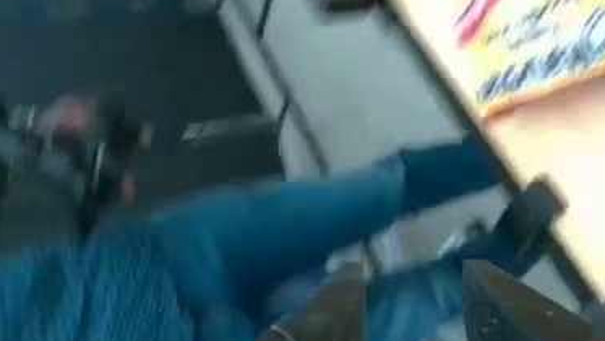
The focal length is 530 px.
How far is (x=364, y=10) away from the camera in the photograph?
0.40 m

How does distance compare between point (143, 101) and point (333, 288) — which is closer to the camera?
point (333, 288)

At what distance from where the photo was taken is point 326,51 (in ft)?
7.16

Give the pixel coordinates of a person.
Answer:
[164, 320]

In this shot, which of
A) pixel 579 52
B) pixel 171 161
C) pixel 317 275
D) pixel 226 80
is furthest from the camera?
pixel 226 80

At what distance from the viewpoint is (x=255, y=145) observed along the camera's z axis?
2.87 m

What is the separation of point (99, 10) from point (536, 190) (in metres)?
3.04

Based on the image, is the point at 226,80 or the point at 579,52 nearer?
the point at 579,52

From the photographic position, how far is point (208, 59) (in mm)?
3023

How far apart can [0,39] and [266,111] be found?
1.32 metres

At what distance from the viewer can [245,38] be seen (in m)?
3.01

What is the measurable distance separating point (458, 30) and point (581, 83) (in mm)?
77

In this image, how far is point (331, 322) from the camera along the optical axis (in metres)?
0.07

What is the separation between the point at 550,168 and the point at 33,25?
118.16 inches

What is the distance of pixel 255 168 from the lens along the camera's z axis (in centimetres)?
281.6

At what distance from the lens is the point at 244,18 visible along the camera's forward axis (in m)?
2.98

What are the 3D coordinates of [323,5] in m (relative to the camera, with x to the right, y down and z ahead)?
(0.017, -0.122, 0.396)

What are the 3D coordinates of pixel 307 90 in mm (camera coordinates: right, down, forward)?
(31, -368, 2452)
